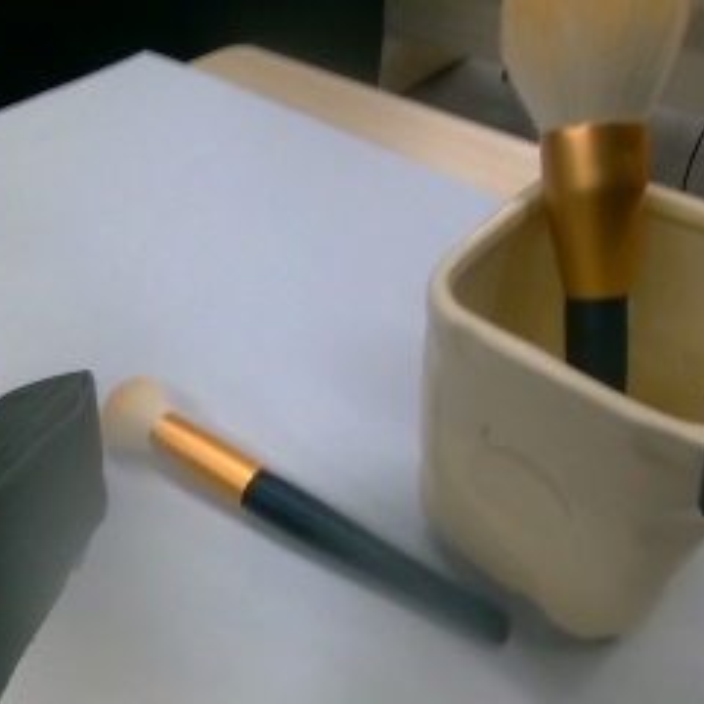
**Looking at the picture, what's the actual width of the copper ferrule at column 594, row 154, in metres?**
0.023 metres

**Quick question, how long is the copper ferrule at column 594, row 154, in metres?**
0.045 metres

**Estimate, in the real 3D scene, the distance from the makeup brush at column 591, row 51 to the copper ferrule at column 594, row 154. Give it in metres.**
0.025 metres

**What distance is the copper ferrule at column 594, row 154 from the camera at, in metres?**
0.164 metres

